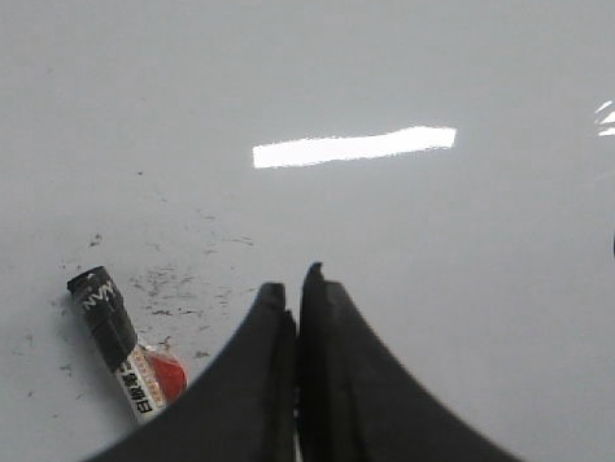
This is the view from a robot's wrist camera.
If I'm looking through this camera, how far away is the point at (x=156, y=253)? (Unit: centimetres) 34.2 centimetres.
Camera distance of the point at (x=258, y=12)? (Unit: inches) 13.4 inches.
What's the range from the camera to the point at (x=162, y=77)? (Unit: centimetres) 33.6 centimetres.
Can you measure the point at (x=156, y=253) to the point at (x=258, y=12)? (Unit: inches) 5.6 inches.
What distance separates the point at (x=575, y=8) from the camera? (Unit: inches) 14.5 inches.
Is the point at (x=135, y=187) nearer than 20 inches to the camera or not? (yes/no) Yes.
